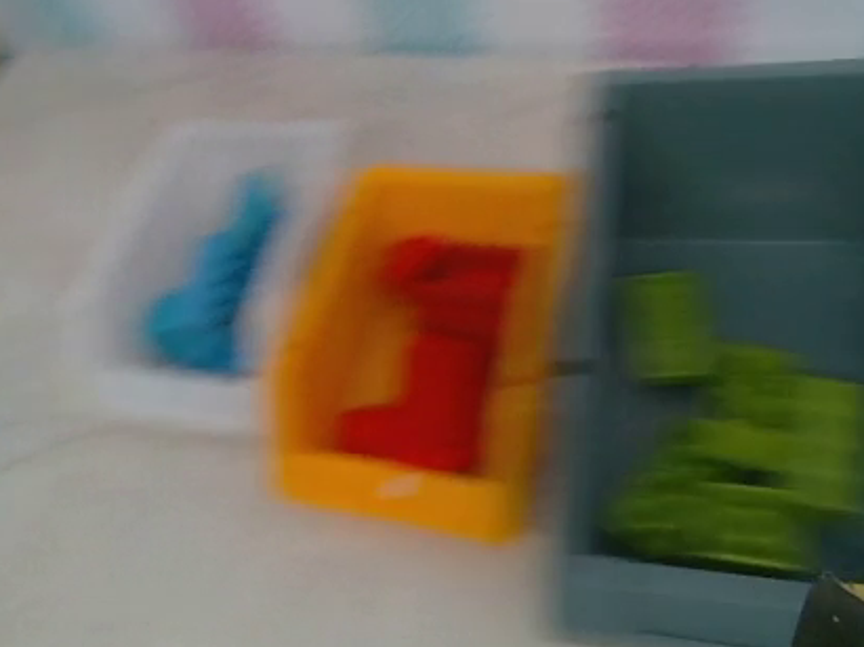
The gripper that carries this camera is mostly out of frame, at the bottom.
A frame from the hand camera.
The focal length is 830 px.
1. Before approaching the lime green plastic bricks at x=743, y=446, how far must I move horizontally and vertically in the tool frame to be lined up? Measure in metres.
In the end effector's frame, pointing the fingers straight at the lime green plastic bricks at x=743, y=446 calls for a shift of 0.157 metres to the right and 0.133 metres down.
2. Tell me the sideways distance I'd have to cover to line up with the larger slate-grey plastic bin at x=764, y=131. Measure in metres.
About 0.184 metres to the right, I think.
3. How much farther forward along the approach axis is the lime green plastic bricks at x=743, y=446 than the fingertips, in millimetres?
The lime green plastic bricks at x=743, y=446: 228 millimetres.
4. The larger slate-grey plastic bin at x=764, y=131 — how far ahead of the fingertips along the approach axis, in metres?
The larger slate-grey plastic bin at x=764, y=131 is 0.327 metres ahead.
